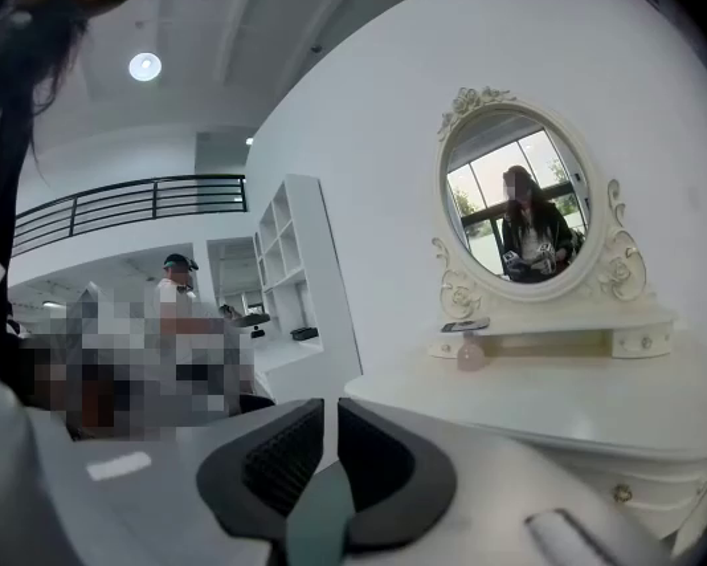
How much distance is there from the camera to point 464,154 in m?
0.599

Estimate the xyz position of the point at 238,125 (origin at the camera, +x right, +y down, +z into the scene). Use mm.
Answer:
(-2245, -3303, 3148)

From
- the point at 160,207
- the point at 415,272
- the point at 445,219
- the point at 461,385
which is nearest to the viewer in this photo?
the point at 461,385

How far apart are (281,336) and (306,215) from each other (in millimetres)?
1071

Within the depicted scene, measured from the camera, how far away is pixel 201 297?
7.739 feet

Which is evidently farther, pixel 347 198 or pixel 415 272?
pixel 347 198

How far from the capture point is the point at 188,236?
2.377 m

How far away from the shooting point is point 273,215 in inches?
59.16

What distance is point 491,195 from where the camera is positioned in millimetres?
576

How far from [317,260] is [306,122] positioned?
114.4cm

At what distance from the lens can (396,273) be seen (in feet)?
2.985

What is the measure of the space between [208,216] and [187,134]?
7.465ft

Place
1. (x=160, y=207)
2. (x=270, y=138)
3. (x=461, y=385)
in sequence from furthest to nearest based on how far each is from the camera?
(x=160, y=207) > (x=270, y=138) > (x=461, y=385)

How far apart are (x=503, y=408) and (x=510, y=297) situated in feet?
1.200

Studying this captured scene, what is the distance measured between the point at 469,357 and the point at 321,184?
1305 millimetres

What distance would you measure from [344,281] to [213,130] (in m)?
4.522

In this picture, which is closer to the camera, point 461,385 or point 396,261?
point 461,385

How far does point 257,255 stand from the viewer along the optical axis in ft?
6.064

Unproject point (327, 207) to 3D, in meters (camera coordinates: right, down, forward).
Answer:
(-0.164, -0.501, 1.279)

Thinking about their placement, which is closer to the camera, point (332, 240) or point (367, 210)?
point (367, 210)

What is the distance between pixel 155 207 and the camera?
2.203 metres

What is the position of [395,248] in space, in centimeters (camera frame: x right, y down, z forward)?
(18.8, -15.5, 89.4)

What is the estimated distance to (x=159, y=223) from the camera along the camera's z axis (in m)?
2.138
